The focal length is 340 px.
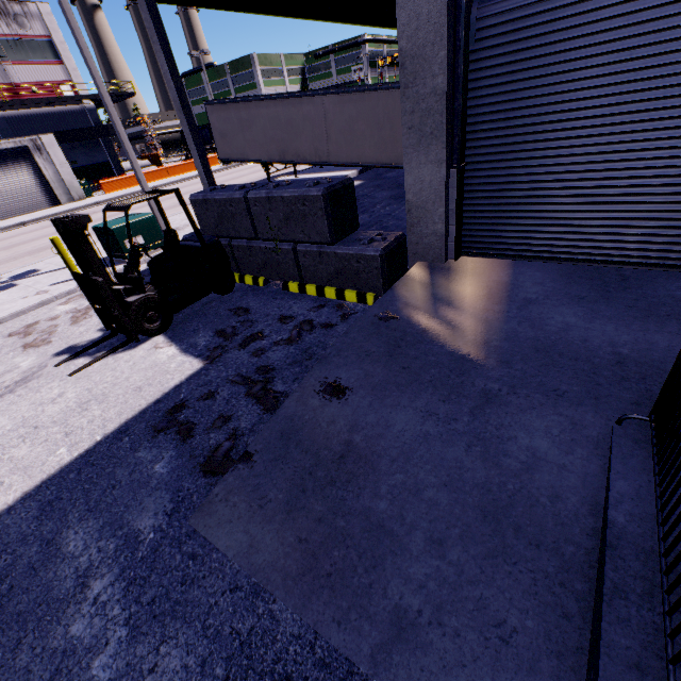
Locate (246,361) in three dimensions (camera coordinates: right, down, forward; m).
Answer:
(-1.43, 0.32, 5.19)

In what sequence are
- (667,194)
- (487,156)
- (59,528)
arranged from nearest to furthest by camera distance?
(59,528) → (667,194) → (487,156)

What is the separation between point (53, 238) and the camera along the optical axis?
9.10m

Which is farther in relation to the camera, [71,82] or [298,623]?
[71,82]

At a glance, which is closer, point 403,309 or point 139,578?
point 139,578

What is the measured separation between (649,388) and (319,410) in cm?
313

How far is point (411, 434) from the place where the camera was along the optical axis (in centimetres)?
326

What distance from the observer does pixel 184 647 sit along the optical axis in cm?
237

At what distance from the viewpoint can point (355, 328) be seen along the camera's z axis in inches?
187

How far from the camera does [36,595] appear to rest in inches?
111

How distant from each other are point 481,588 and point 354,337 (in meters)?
2.93

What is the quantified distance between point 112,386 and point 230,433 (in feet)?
8.26

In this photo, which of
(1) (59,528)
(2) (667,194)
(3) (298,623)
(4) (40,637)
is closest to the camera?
(3) (298,623)

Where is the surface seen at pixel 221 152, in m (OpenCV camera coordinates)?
(-6.56, -10.38, 18.83)

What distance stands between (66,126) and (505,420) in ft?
154

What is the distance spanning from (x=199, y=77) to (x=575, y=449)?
332ft

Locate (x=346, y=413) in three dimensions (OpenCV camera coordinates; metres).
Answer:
(0.06, 0.78, 3.63)

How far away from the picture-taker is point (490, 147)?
5078 millimetres

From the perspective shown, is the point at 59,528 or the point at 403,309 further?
the point at 403,309

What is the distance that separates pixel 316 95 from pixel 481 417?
1567 cm

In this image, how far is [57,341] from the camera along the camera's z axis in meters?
6.84

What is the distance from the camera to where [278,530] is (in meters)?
2.89

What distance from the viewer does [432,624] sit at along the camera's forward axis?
2.21 meters
